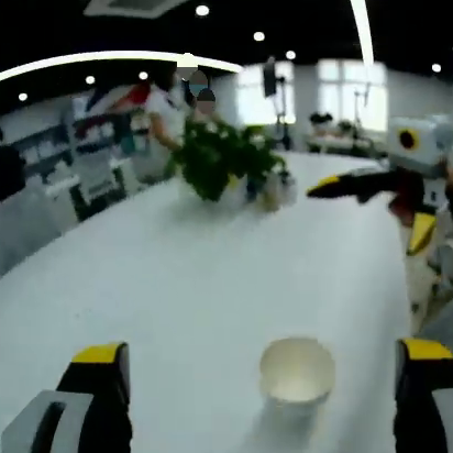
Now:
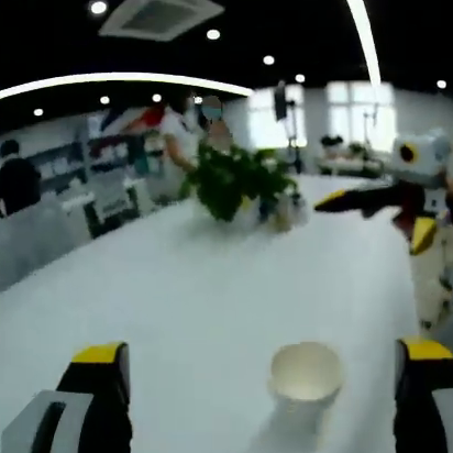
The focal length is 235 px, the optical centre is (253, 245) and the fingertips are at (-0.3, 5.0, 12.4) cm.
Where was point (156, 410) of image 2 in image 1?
[153, 407]
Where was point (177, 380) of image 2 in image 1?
[168, 375]
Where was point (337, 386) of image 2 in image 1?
[329, 387]
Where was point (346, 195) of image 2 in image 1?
[341, 180]
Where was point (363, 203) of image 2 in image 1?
[358, 189]
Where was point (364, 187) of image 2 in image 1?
[358, 171]
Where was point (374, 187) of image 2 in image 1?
[369, 172]
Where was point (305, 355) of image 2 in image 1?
[296, 353]
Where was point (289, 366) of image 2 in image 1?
[280, 364]
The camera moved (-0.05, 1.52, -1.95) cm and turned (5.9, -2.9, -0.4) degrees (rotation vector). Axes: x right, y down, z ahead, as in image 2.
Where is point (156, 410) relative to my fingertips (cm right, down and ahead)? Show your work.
In image 1: (153, 407)
Lens distortion: noticeable, but triangulation still works here
With the camera's turn undone = (153, 407) rotated by (-5.9, 2.9, 0.4) degrees = (158, 441)
Shift in y = 441 - 410 = 31 px
Pixels from centre = 441 - 245 = 196 px
Depth = (focal length * move down - pixels from centre * move ahead) / shift = (235 * 1.52 - 196 * (-1.95)) / 31 = (357.2 - (-382.2)) / 31 = 739.4 / 31 = 23.9 cm
Right of the camera ~ -13.2 cm
Down from the camera ~ 22.4 cm
From the fingertips = (right, down, depth) - fingertips = (-13.2, 22.4, 23.9) - (-0.3, 5.0, 12.4) = (-12.9, 17.4, 11.5) cm
Is that point where the fingertips would close? no
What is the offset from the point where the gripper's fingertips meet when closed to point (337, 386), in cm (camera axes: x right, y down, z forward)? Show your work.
In image 1: (329, 387)
Lens distortion: noticeable, but triangulation still works here
With the camera's turn undone = (329, 387) rotated by (-5.9, 2.9, 0.4) degrees = (347, 426)
Shift in y = 426 - 386 = 40 px
Pixels from centre = 426 - 245 = 181 px
Depth = (focal length * move down - pixels from centre * move ahead) / shift = (235 * 1.52 - 181 * (-1.95)) / 40 = (357.2 - (-352.95)) / 40 = 710.15 / 40 = 17.8 cm
Right of the camera ~ 7.7 cm
Down from the camera ~ 13.0 cm
From the fingertips = (right, down, depth) - fingertips = (7.7, 13.0, 17.8) - (-0.3, 5.0, 12.4) = (8.0, 8.0, 5.4) cm
Is that point where the fingertips would close? no
